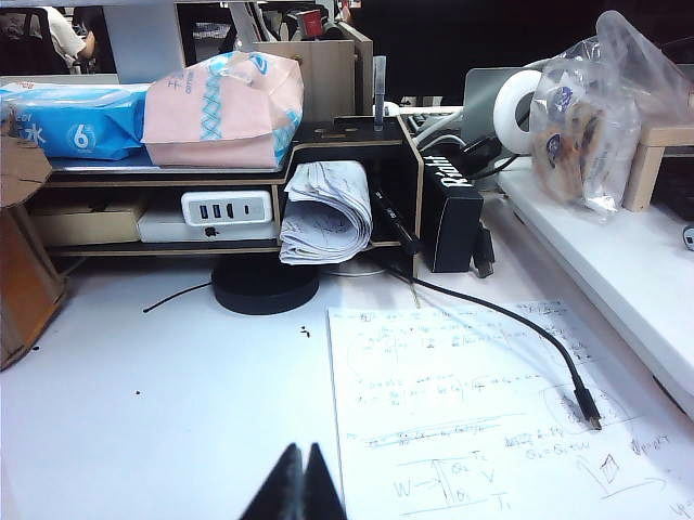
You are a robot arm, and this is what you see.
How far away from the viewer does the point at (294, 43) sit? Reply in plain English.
22.7 inches or so.

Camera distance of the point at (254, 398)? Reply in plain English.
Estimated at 13.4 inches.

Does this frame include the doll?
no

